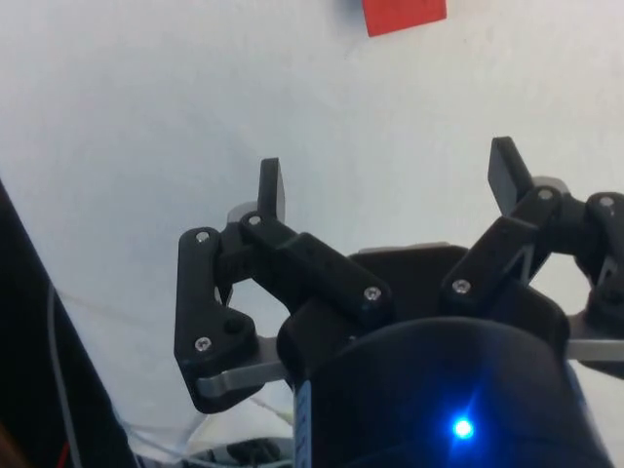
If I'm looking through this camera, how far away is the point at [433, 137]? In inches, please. 19.0 in
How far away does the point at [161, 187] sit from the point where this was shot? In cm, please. 52.3 cm
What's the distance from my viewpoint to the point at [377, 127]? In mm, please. 478 mm
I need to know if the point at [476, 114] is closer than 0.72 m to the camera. yes
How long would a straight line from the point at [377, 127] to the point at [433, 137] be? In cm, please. 4.7 cm
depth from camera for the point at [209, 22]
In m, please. 0.426 m
